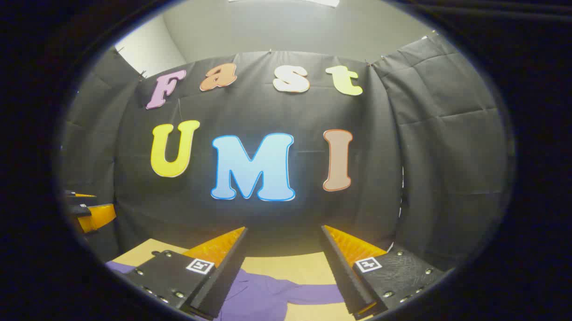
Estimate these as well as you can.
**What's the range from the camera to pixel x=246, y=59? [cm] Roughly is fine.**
It's about 73cm away.

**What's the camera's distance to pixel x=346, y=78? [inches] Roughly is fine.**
About 30in.

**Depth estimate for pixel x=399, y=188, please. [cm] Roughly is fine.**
Approximately 63cm.

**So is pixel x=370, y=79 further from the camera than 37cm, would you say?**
Yes

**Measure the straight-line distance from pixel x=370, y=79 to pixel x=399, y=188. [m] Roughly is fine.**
Approximately 0.82m.

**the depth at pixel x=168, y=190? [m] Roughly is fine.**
I'd estimate 0.55m.

